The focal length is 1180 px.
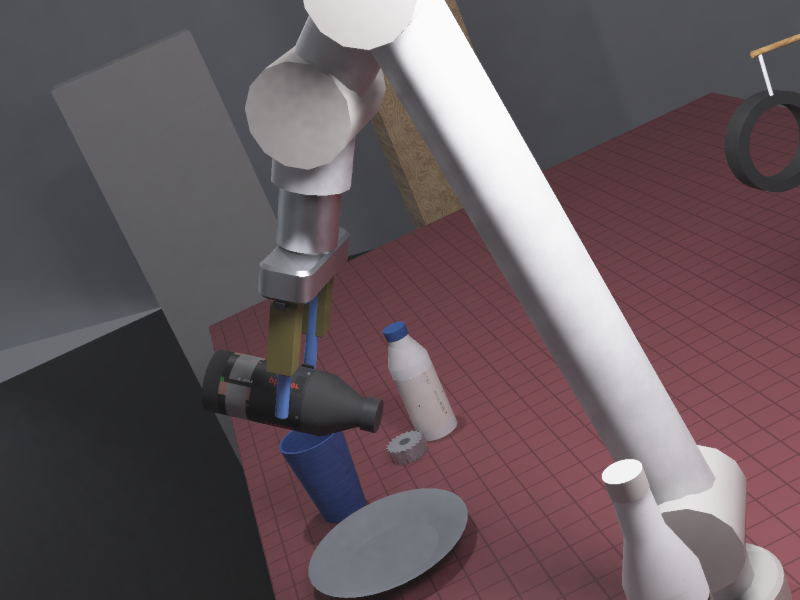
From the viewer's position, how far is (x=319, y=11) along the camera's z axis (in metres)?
0.83

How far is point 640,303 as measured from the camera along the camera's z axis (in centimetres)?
165.3

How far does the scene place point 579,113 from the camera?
4675 mm

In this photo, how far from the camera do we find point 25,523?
396.7 cm

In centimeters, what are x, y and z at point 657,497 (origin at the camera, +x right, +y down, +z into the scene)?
(20.7, 15.9, 95.0)

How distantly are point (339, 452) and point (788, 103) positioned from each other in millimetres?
633

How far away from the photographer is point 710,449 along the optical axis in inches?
39.54

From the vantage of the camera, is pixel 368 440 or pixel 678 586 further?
pixel 368 440

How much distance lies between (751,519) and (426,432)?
19.67 inches

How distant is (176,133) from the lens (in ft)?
10.41

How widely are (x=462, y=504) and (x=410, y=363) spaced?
237mm

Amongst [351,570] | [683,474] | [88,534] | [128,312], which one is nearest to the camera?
[683,474]

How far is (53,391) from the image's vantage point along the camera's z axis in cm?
516.9

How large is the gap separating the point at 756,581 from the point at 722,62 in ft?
12.23

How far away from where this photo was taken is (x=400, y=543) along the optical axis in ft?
4.33

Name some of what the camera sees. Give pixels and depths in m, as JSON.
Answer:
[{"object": "plate", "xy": [388, 543], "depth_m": 1.331}, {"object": "cup", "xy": [325, 472], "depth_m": 1.392}]

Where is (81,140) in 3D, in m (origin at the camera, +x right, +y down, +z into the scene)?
(-0.843, -0.422, 3.123)

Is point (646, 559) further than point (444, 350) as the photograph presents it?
No
